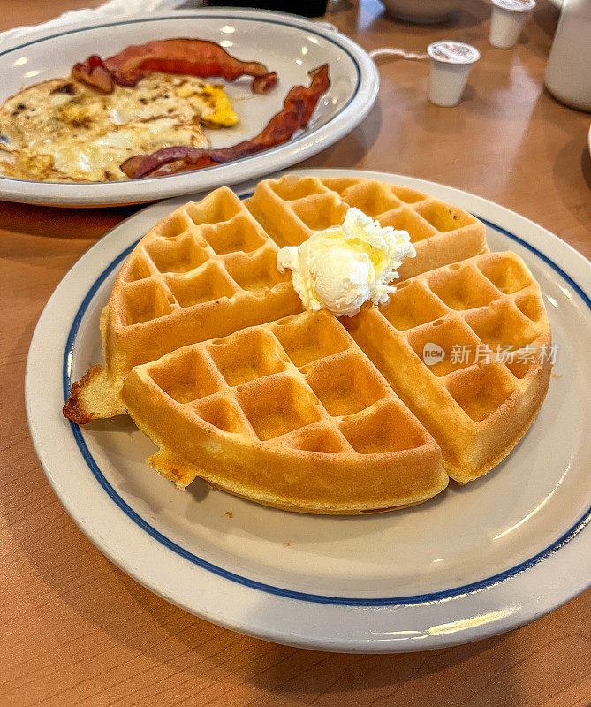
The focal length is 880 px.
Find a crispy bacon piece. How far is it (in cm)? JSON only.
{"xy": [258, 143], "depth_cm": 49.6}
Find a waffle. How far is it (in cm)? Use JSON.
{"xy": [319, 368], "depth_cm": 36.1}
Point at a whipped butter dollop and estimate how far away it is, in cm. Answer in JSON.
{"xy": [346, 264], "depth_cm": 36.3}
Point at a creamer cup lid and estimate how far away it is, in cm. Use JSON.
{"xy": [453, 52], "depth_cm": 55.6}
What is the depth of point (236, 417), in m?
0.343
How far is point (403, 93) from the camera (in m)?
0.593
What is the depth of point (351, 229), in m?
0.373
